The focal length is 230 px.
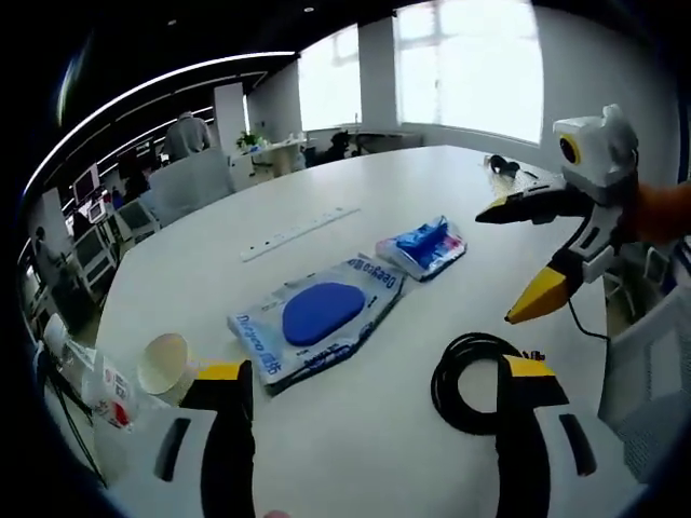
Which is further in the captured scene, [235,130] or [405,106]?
[235,130]

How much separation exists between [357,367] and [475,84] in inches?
103.34

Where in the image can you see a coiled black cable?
(472, 380)

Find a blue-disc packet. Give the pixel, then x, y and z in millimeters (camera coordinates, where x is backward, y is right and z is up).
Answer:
(315,315), at (-258, -59, -58)

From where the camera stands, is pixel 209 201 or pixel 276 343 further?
pixel 209 201

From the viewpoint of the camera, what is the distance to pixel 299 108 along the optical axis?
3.55 m

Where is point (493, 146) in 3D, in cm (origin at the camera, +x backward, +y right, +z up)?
(-178.9, 126.4, 118.5)

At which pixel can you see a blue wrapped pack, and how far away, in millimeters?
(424, 246), 351 millimeters

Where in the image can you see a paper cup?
[164,364]

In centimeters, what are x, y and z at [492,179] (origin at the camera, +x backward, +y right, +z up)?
(-77.0, 50.5, 34.4)

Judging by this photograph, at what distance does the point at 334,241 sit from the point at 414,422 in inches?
13.10

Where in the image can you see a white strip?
(299, 233)

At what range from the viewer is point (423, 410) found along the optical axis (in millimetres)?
173

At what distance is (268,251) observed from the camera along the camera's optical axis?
1.330ft

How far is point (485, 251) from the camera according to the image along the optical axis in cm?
36.9

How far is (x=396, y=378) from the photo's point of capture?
0.666ft

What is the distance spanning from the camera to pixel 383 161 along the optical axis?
1018mm

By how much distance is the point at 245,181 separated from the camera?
104.75 inches

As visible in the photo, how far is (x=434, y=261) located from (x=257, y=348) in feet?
0.88

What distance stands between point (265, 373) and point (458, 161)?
1.24 m

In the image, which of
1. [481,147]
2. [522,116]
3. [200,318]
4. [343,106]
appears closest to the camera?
[200,318]

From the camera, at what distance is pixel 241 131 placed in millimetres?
4105
